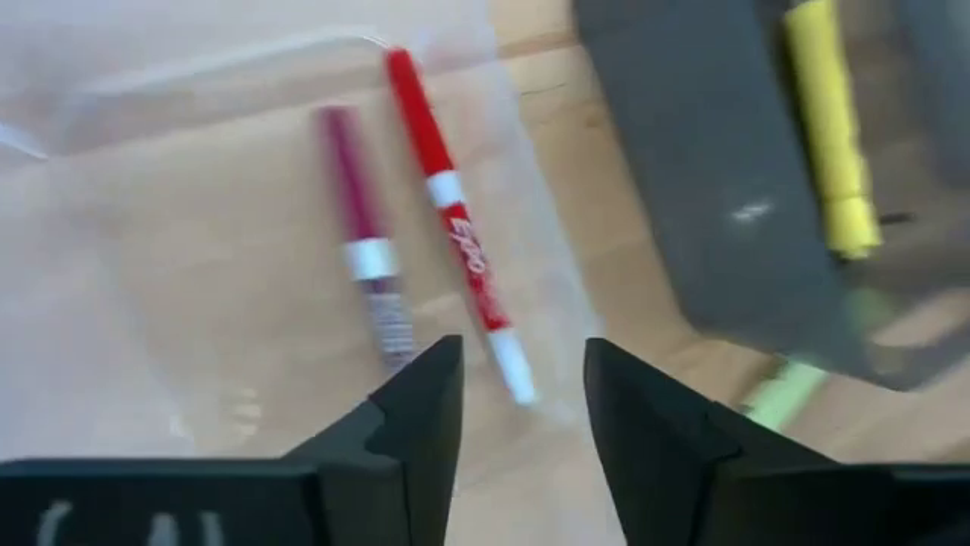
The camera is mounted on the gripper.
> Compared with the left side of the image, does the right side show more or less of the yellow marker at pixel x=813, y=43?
more
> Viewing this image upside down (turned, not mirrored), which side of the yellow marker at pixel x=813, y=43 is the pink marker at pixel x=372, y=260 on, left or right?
right
